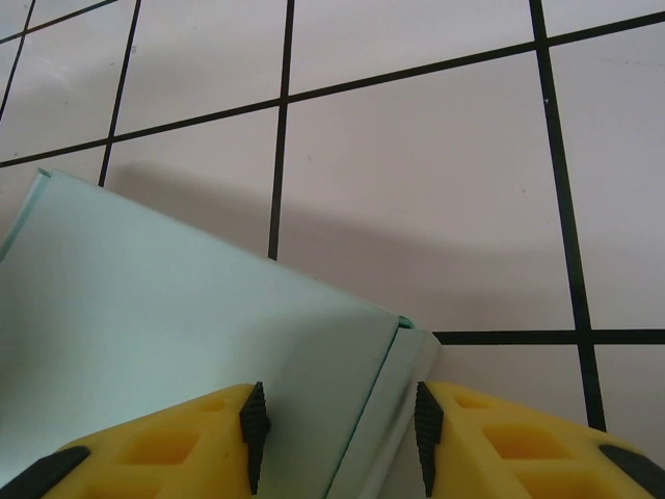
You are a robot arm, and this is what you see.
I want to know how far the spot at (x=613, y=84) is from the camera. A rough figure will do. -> 13 cm.
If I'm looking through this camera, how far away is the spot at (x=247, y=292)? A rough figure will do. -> 11 cm.
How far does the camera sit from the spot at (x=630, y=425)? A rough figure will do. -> 10 cm.
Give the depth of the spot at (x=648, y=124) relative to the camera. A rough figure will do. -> 12 cm.
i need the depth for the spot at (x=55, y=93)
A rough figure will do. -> 24 cm.
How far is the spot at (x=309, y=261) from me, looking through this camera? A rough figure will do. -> 15 cm.
